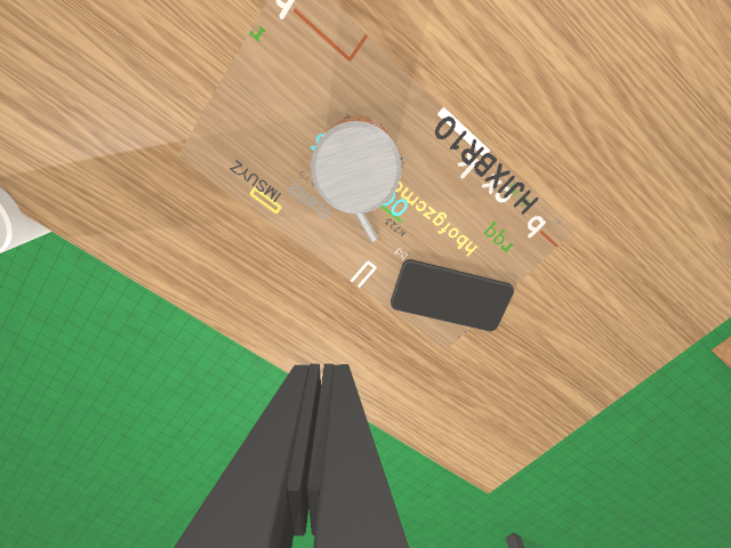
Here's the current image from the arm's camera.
Does the camera see the spot at pixel (155, 428) from a shorter distance than the phone @ (450, 296)?
Answer:
Nope.
Am I right that the spot at pixel (185, 113) is closer to the camera than the can @ (355, 166), or not?
Answer:
Nope.
Find the depth of the spot at pixel (214, 164). Spell it out.
Answer:
Forty-two centimetres.
